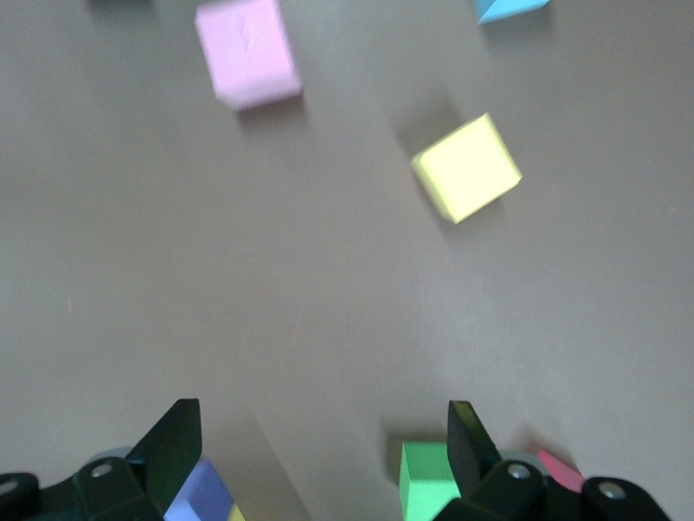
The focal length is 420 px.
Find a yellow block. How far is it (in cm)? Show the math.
Location: (468, 168)
Opposite edges: (447, 136), (488, 202)
Span in the image = sqrt((488 - 447)^2 + (202 - 136)^2) = 78 px
Actual span: about 6.3 cm
Distance = focal length * actual span / span in the image = 420 * 6.3 / 78 = 33.9 cm
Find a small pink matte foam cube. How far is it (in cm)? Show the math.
Location: (246, 51)
Opposite edges: (207, 62), (286, 39)
Span in the image = sqrt((286 - 207)^2 + (62 - 39)^2) = 82 px
Actual span: about 6.4 cm
Distance = focal length * actual span / span in the image = 420 * 6.4 / 82 = 32.8 cm
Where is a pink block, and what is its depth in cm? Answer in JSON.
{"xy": [569, 477], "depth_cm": 44.2}
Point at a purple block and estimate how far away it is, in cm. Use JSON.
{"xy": [203, 498], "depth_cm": 42.7}
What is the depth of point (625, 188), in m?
0.40
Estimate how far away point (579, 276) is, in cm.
41.6
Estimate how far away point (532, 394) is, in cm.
44.3
